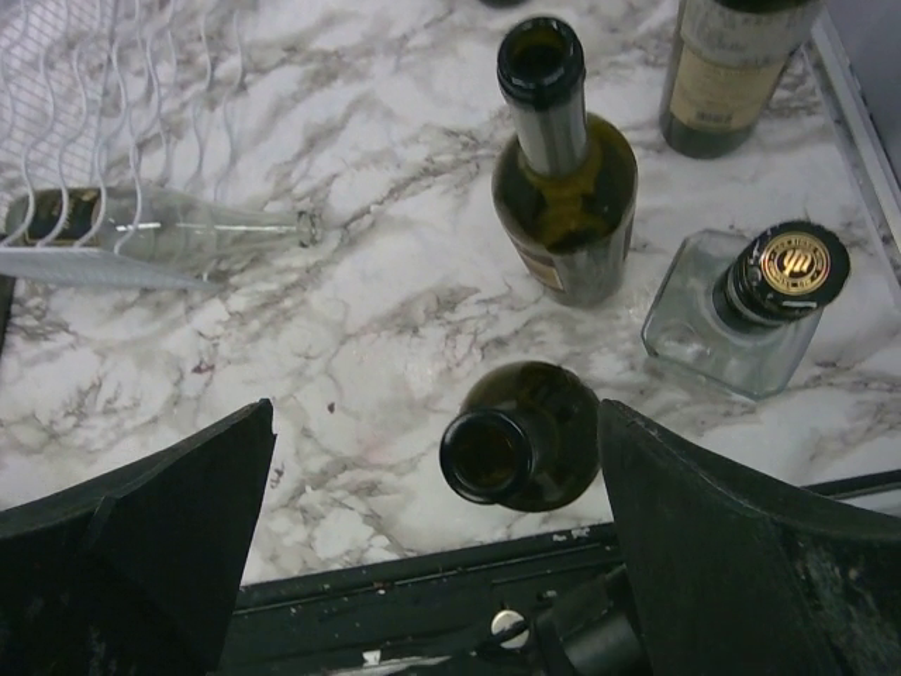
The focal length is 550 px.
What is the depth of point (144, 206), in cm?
51.3
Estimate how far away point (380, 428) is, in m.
0.485
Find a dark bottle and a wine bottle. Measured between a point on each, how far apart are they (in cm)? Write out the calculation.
Dark bottle: at (521, 449), depth ~ 16.5 cm
Wine bottle: at (171, 228), depth ~ 54.7 cm
Offset in the image plane ~ 33.6 cm
Depth offset = 54.7 - 16.5 = 38.2 cm
Distance = sqrt(offset in the image plane**2 + depth offset**2) = sqrt(33.6**2 + 38.2**2) = 50.9 cm
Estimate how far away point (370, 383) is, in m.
0.492
